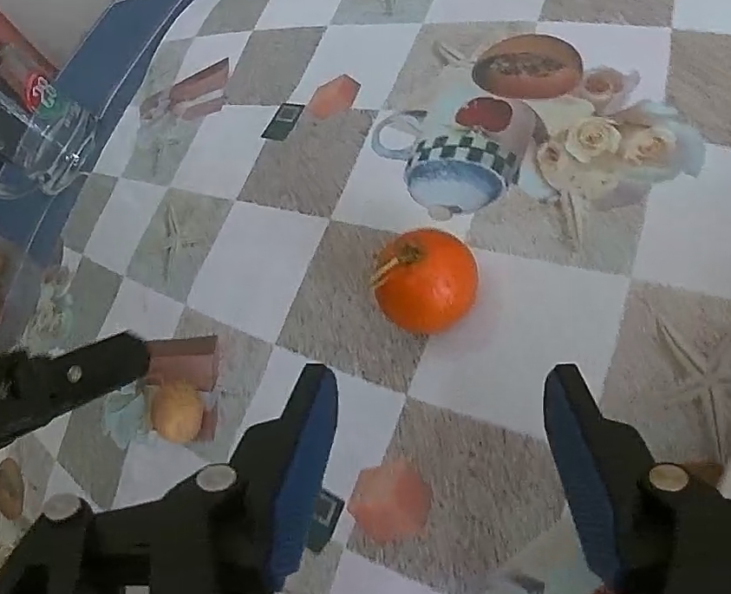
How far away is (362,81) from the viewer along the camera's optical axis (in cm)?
26.6

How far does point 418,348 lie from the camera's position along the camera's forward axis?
0.652 feet

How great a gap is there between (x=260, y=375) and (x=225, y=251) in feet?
0.24

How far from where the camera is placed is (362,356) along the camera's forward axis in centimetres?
20.9

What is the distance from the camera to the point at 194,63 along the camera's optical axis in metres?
0.36

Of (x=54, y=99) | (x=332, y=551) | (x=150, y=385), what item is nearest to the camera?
(x=332, y=551)

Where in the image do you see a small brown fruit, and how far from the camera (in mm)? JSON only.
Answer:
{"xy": [177, 409], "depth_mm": 231}

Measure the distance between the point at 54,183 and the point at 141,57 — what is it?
5.50 inches

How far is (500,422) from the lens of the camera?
0.572 feet

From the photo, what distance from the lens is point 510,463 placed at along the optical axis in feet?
0.55

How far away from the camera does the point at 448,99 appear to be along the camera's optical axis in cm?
23.5

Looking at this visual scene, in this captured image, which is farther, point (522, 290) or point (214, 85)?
point (214, 85)

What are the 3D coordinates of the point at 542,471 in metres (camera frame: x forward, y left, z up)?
(0.162, -0.056, -0.059)

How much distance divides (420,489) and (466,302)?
0.224ft

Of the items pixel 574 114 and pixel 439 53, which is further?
pixel 439 53

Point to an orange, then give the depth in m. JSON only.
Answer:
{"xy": [426, 280], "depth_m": 0.174}

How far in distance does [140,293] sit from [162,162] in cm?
9.4

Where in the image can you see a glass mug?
[27,130]

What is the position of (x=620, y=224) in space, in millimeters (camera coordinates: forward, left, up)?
(177, -93, 26)

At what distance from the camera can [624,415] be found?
15.5 cm
